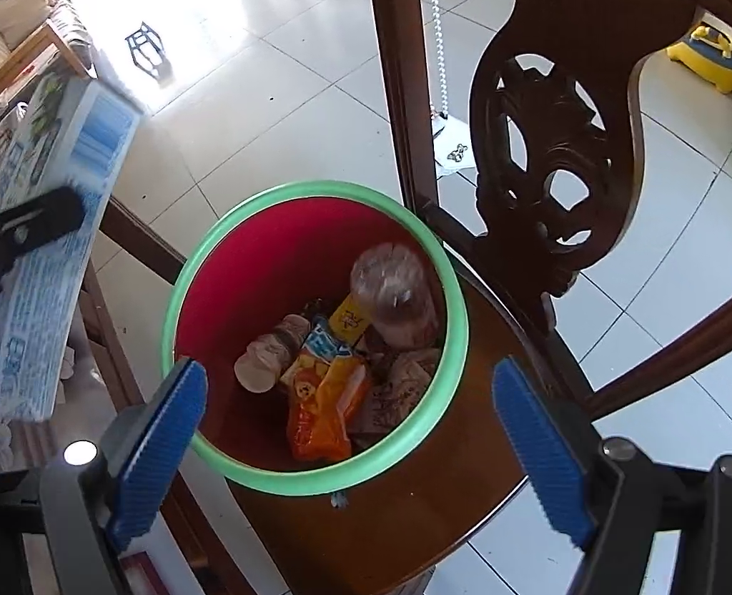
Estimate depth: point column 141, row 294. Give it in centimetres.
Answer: I'd say 126.5 cm.
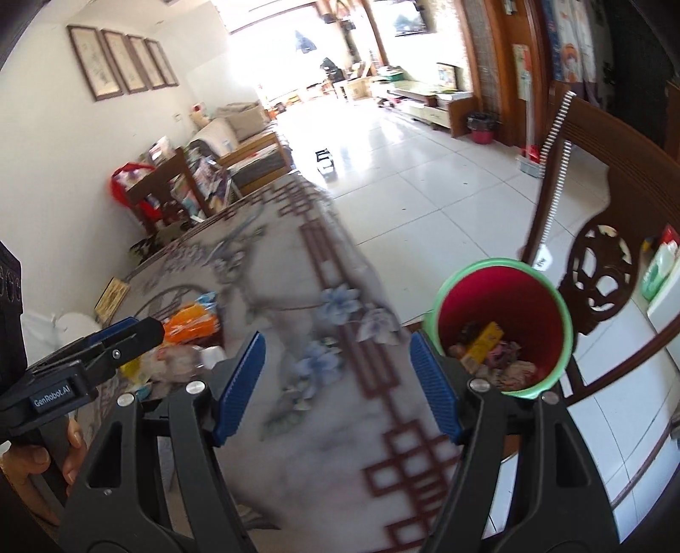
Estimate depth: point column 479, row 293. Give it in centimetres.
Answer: I'd say 43.5 cm.
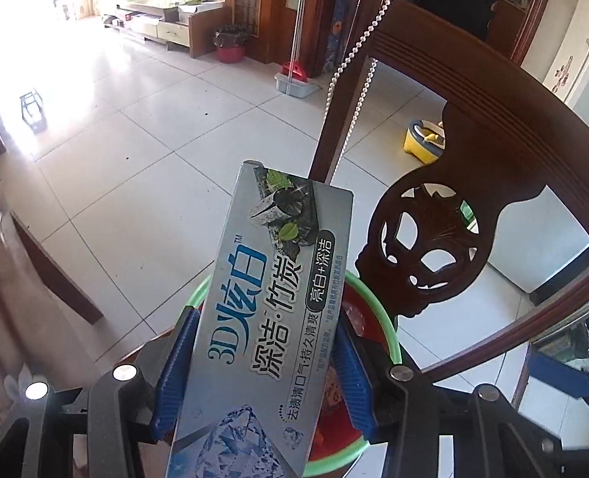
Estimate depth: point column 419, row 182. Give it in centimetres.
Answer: I'd say 35.0 cm.
